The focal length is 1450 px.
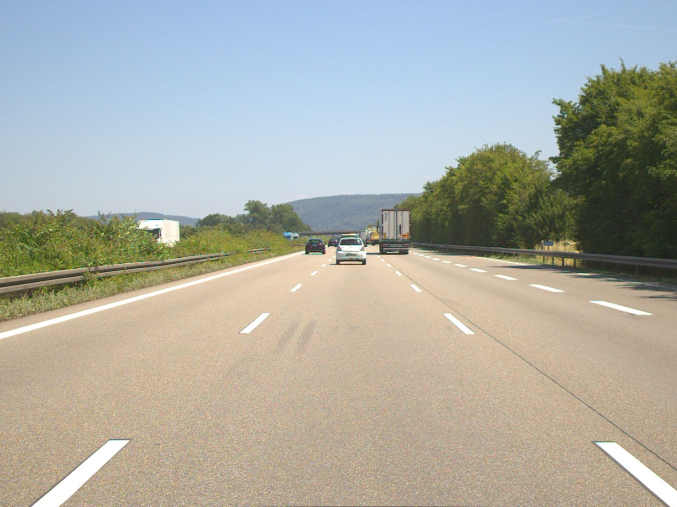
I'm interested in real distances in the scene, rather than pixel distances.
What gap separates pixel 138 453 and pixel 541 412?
3.96 meters

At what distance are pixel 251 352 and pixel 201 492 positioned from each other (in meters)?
10.4

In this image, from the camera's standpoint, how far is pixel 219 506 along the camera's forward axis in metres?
8.21

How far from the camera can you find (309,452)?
10265 millimetres

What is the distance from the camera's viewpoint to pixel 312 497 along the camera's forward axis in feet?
27.7

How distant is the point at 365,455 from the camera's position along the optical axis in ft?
33.1

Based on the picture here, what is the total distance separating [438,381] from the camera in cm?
1535

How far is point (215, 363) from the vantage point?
17.4m

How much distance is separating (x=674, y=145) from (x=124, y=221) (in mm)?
20260

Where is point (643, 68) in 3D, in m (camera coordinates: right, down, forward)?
(15.57, -9.39, 73.83)

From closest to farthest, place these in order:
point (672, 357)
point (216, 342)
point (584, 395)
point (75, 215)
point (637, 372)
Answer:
point (584, 395), point (637, 372), point (672, 357), point (216, 342), point (75, 215)

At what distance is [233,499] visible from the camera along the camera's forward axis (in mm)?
8428

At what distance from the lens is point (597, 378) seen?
1571 cm

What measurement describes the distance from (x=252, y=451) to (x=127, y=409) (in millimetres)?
2697

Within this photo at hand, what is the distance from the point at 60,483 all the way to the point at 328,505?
175 cm

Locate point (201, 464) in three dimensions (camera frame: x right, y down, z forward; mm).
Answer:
(-924, 1412, 9767)

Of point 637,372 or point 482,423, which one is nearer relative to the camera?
point 482,423

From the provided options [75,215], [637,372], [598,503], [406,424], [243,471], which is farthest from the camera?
[75,215]

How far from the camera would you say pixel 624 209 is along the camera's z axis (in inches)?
2650

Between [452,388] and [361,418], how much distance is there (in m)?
2.55

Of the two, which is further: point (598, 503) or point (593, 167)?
point (593, 167)

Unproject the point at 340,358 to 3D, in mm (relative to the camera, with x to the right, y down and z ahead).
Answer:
(25, 1299, 17974)

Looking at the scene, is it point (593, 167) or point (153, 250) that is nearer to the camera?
point (153, 250)
